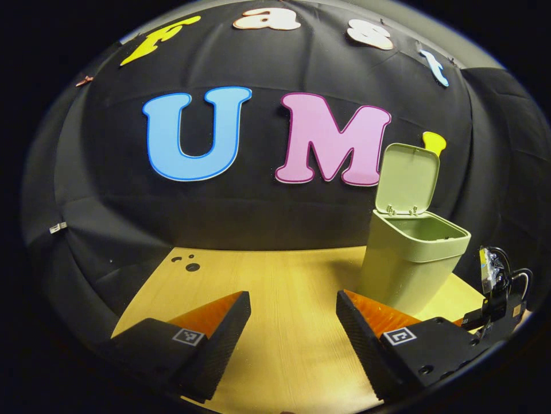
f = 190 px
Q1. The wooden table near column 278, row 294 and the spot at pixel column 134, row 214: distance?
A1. 57.3 cm

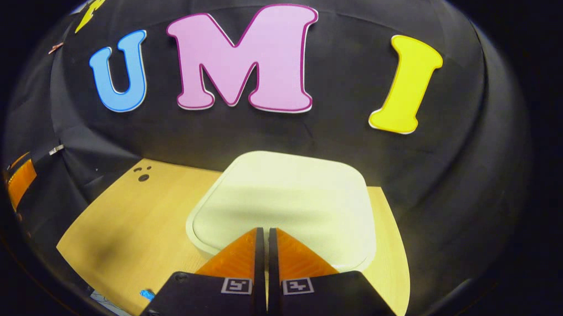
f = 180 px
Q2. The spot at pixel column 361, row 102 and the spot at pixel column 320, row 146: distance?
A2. 17.6 cm

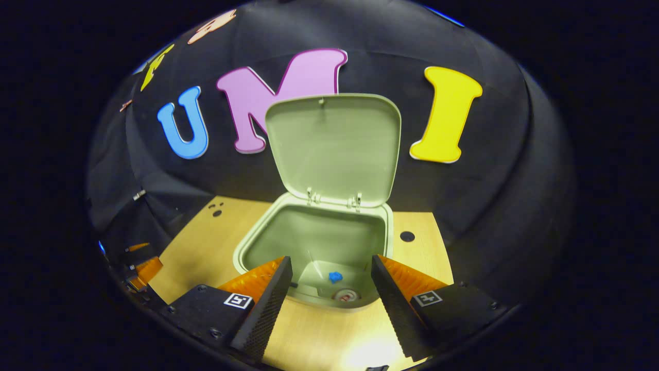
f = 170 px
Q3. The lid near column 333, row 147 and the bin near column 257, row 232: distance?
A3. 18.1 cm

